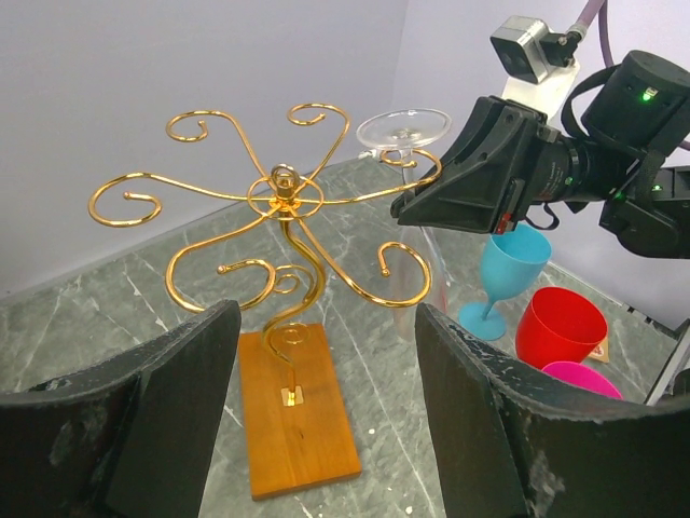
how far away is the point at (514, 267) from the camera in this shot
Somewhere near 20.9in.
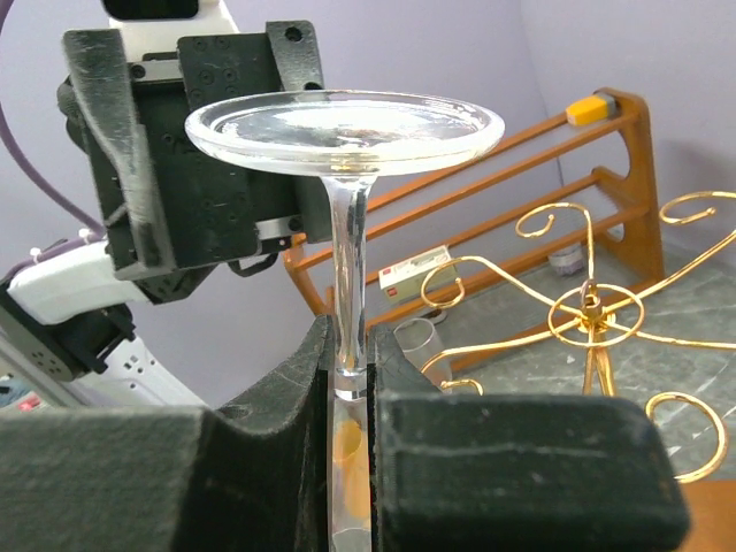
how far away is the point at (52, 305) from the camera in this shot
Somewhere near 16.3in.
